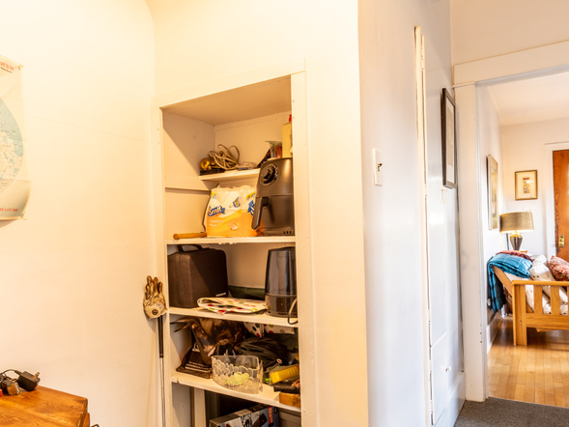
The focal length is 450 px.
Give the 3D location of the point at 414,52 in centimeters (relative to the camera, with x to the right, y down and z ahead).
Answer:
(61, -78, 238)

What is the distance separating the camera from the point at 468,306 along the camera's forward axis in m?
3.34

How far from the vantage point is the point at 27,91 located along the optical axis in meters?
1.40

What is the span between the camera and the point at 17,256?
1340 millimetres

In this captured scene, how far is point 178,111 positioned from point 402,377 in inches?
58.6

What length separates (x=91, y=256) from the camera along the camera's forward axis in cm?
160

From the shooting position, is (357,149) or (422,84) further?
(422,84)

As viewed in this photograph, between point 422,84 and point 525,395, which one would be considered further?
point 525,395

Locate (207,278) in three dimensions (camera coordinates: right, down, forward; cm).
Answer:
(-35, 29, 197)

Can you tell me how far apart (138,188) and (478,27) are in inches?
105

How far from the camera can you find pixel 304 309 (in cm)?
162

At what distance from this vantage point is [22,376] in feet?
3.79

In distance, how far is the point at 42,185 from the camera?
1.43 m

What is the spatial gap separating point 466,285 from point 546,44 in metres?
1.61

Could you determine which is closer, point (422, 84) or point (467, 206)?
point (422, 84)

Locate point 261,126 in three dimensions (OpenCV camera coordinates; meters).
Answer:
(-0.13, -0.42, 2.20)

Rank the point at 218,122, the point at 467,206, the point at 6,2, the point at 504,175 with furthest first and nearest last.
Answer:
the point at 504,175 > the point at 467,206 > the point at 218,122 > the point at 6,2

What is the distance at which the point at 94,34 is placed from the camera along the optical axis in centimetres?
168

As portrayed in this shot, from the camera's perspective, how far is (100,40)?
5.61 ft

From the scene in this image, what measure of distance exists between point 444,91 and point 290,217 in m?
1.81

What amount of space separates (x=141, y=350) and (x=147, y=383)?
15 centimetres

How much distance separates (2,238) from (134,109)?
2.65ft

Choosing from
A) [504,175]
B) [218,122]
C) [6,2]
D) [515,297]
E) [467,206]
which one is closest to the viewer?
[6,2]
